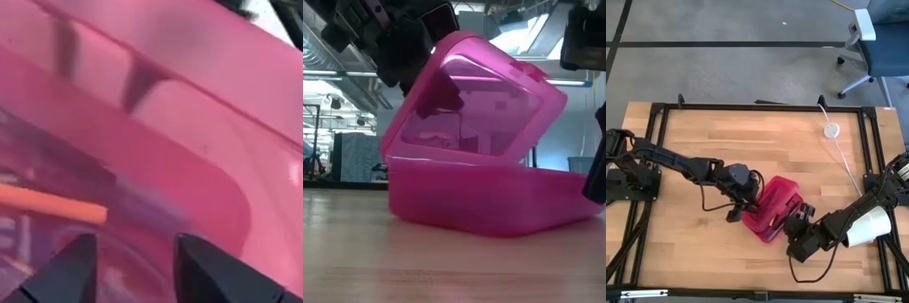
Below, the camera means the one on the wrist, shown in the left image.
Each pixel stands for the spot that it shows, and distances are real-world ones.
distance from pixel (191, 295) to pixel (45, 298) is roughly 3.5 cm
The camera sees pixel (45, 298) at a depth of 6.9 cm.
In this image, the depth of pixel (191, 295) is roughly 9.3 cm.
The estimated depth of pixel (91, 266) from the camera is 8.5 cm.
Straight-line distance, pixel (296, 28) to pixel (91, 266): 35.3 cm.
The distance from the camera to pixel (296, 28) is 39.1 cm.
